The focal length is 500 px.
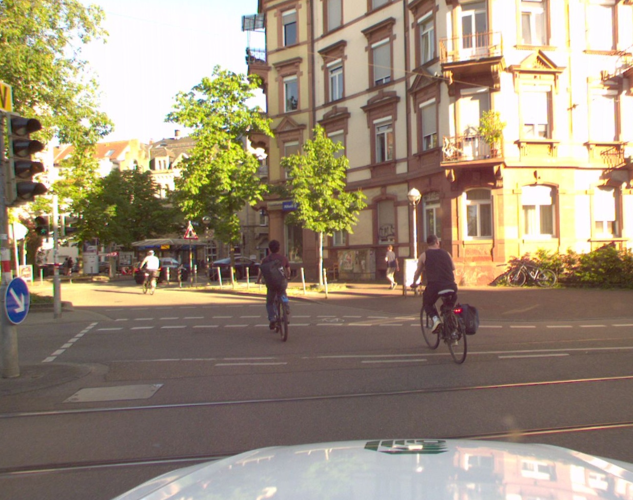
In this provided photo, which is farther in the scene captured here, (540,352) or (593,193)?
(593,193)

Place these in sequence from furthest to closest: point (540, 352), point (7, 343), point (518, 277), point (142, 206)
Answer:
1. point (142, 206)
2. point (518, 277)
3. point (7, 343)
4. point (540, 352)

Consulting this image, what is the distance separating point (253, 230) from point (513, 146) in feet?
162

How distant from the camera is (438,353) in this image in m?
7.15

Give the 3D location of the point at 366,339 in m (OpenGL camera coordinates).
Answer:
(0.94, -1.56, -8.73)

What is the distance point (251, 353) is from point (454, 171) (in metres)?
12.6

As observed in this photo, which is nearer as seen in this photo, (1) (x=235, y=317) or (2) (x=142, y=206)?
(1) (x=235, y=317)

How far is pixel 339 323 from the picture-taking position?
448 inches

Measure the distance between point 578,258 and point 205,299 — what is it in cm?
1389

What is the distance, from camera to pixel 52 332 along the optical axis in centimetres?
1145

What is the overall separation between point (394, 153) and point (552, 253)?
843cm

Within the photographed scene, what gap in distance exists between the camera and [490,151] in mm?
18316

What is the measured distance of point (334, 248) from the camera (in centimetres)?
2572

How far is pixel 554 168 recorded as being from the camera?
17666 millimetres

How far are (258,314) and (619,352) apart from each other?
9.53 m

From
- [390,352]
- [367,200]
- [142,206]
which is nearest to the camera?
[390,352]

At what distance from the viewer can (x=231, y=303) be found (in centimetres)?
1725

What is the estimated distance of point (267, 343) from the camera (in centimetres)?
882

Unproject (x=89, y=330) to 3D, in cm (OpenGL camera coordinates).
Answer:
(-473, -171, -1171)

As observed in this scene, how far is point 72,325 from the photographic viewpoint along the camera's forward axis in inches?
505

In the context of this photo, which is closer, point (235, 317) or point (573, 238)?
point (235, 317)

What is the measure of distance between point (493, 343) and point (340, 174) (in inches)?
548

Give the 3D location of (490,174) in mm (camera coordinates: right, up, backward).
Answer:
(6723, 2865, -18129)
